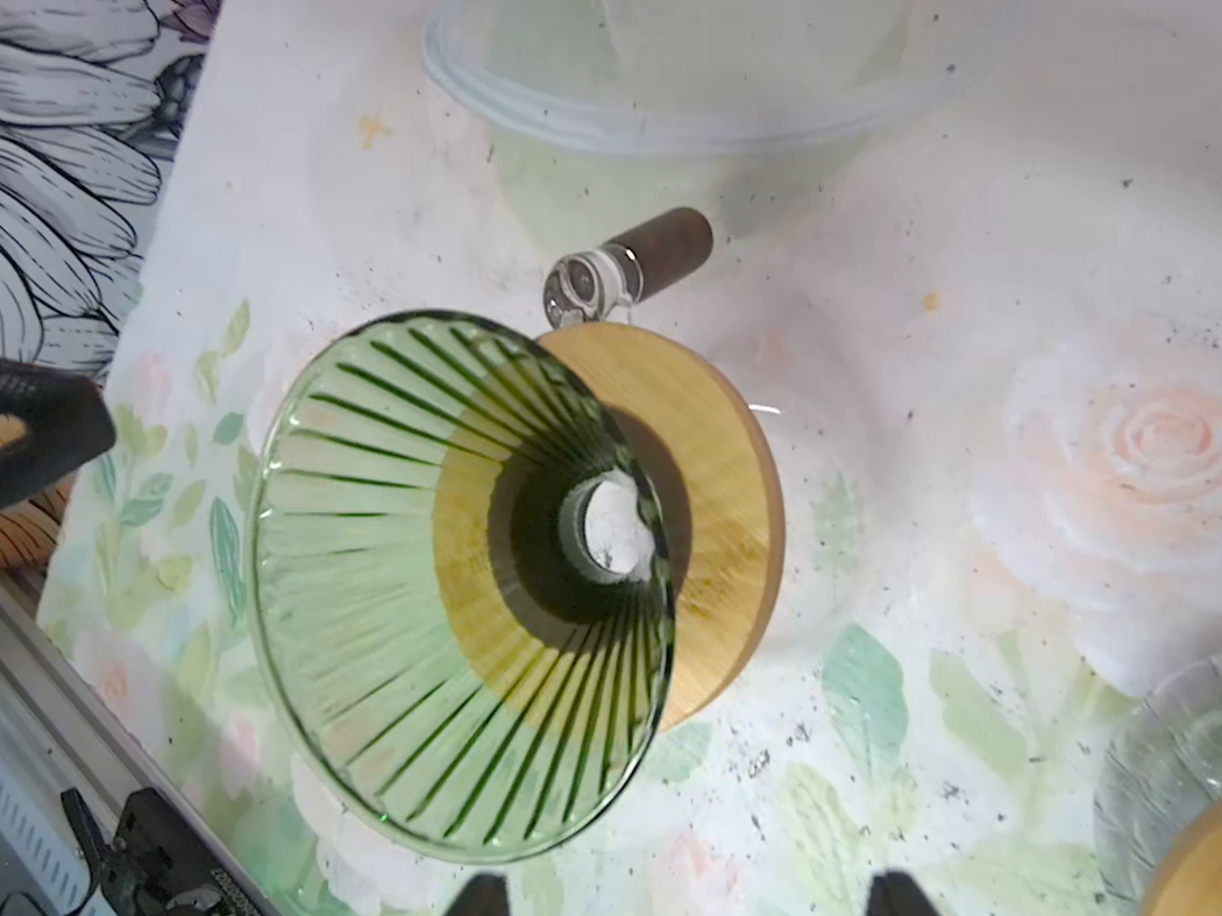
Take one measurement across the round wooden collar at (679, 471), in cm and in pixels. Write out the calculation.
Actual span ≈ 8.1 cm
Endpoints: (633, 325), (741, 668)
Span in the image = √((741 − 633)² + (668 − 325)²) = 360 px
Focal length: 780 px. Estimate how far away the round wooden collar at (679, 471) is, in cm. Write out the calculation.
Depth = focal length × actual span ÷ span in the image = 780 × 8.1 ÷ 360 = 17.6 cm
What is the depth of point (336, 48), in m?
0.418
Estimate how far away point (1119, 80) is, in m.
0.260
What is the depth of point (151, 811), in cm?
44.6
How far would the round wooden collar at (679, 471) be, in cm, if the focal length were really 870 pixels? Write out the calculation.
Depth = focal length × actual span ÷ span in the image = 870 × 8.1 ÷ 360 = 19.6 cm
